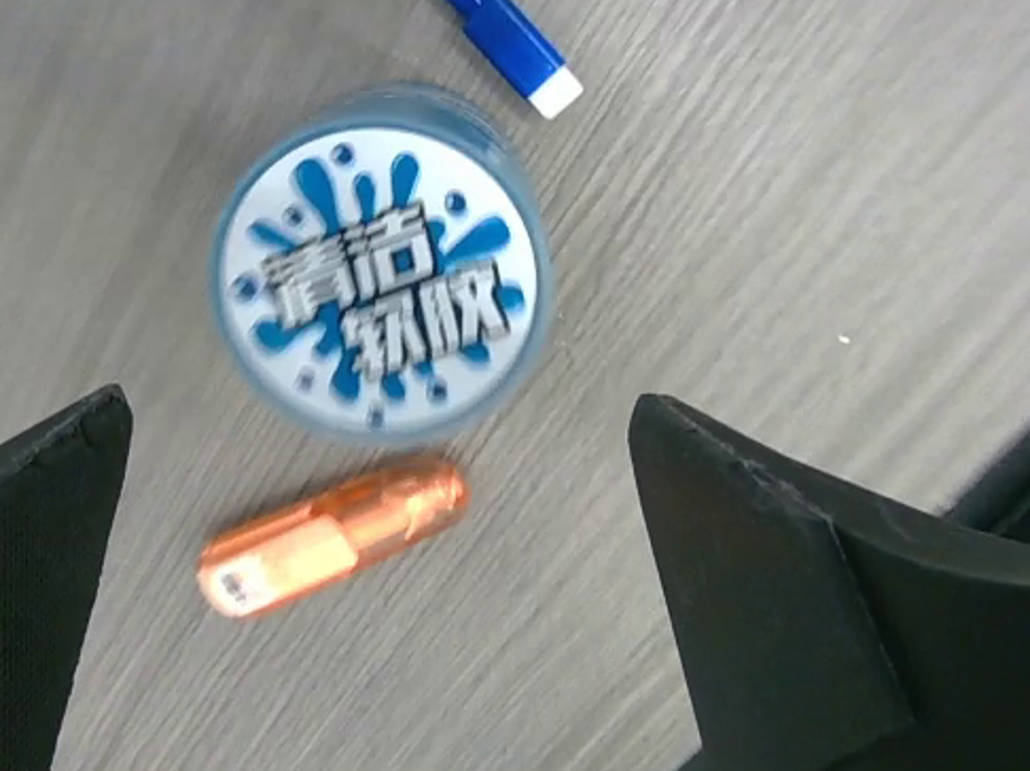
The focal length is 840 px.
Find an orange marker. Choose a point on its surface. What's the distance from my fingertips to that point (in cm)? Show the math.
Where the fingertips would meet: pixel (387, 401), depth ≈ 14.9 cm
Orange marker: pixel (280, 558), depth ≈ 24.2 cm
Ahead = object depth - fingertip depth = 24.2 - 14.9 = 9.3 cm
Right of the fingertips ≈ -3.3 cm
Down from the fingertips ≈ 5.7 cm
Straight-line distance = sqrt(ahead^2 + right^2 + down^2) = sqrt(9.3^2 + (-3.3)^2 + 5.7^2) = 11.4 cm
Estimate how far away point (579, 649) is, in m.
0.261
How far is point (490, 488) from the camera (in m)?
0.245
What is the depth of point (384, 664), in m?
0.270
